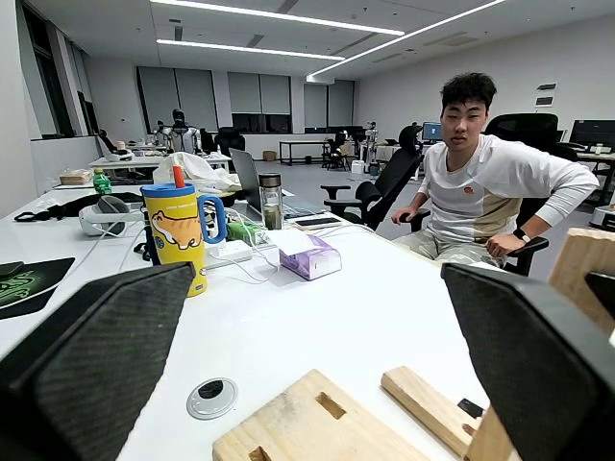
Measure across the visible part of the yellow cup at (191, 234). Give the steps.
Real size ≈ 18.0 cm
Opposite edges: (180, 189), (205, 290)
Size in pixels = √((205 − 180)² + (290 − 189)²) = 104 px
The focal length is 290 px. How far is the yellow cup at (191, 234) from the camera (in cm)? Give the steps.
Distance from the camera = focal length × real size ÷ size in pixels = 290 × 18.0 ÷ 104 = 50.2 cm
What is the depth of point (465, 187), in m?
1.199
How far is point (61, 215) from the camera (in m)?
0.897
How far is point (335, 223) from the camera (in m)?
0.855
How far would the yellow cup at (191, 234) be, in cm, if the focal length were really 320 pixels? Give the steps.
Distance from the camera = focal length × real size ÷ size in pixels = 320 × 18.0 ÷ 104 = 55.4 cm
